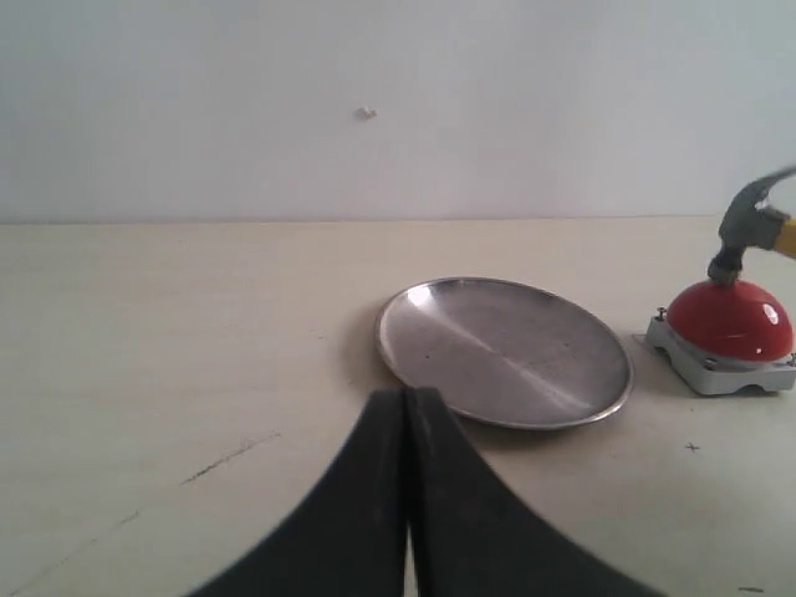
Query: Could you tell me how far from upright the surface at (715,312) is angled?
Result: 50 deg
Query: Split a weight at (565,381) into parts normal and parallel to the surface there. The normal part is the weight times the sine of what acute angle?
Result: 85 deg
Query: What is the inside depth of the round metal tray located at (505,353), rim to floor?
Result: 1.4 centimetres
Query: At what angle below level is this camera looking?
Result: 30 deg
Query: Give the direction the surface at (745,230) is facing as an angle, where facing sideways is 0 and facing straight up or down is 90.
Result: 13 deg
